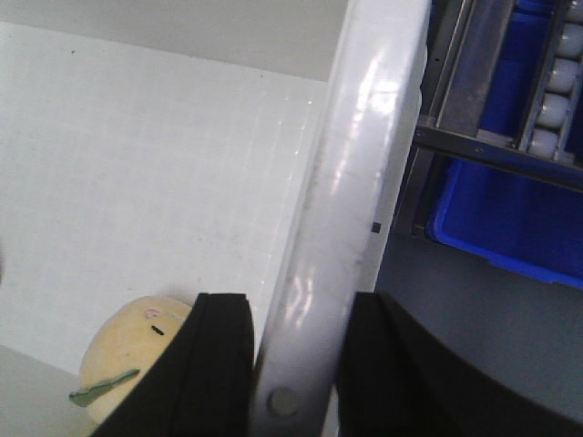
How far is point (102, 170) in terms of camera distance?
36.5 centimetres

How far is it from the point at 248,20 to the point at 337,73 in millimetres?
176

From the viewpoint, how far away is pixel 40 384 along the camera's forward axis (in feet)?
1.09

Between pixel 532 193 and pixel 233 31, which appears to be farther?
pixel 532 193

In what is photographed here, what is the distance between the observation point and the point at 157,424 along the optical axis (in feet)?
0.22

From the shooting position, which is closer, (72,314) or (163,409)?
(163,409)

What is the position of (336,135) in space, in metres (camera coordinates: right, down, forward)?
(0.009, -0.014, 0.090)

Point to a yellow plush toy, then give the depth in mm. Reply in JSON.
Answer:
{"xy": [128, 356], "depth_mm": 262}

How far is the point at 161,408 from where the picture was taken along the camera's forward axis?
0.07 meters

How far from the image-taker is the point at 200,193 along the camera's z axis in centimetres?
34.2

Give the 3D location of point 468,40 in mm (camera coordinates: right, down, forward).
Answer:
(169, -157, 430)

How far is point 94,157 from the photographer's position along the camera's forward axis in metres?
0.37

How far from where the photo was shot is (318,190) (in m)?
0.09

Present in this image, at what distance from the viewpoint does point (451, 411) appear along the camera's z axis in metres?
0.07

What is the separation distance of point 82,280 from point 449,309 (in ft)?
2.66

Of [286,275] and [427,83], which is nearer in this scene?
[286,275]

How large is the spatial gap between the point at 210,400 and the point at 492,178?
95.8cm

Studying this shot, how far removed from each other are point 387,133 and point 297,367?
0.05 meters
